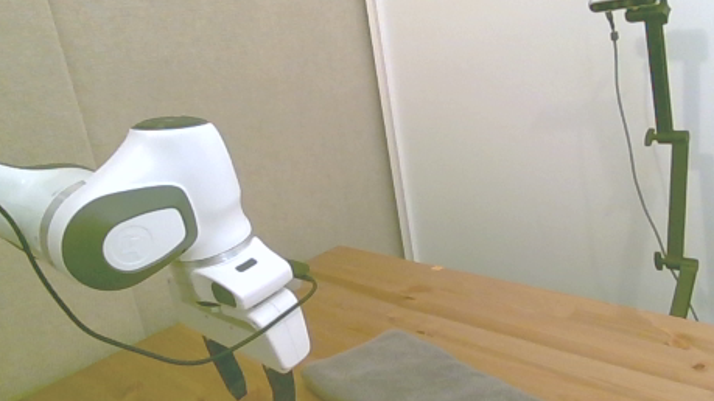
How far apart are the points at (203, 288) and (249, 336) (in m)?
0.070
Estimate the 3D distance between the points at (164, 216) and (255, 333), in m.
0.156
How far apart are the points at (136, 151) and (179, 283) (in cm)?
14.6
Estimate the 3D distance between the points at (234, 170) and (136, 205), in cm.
11.0
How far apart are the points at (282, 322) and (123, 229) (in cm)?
17.1
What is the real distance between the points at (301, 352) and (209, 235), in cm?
14.6
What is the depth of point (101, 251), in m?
0.500
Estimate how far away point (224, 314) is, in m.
0.645
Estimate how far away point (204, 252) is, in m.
0.591
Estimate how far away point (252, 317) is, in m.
0.586
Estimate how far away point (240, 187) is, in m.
0.616
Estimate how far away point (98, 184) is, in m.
0.525
